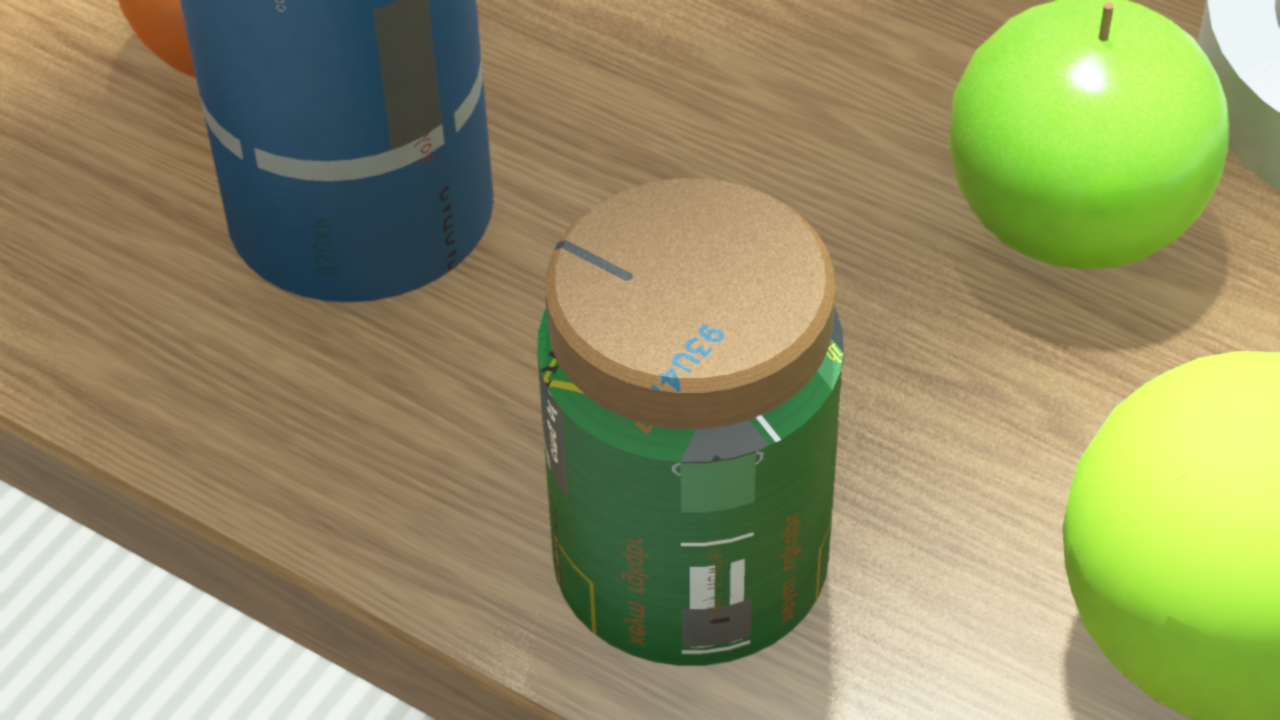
1. Say the depth of the jar @ <690, 419>.
Maybe 47 cm.
2. Is the surface at <1231, 701> further back in the scene than the surface at <1224, 105>? Reply YES or NO.
NO
3. Is the surface at <797, 564> further away from the camera than the surface at <1243, 157>? Reply YES or NO.
NO
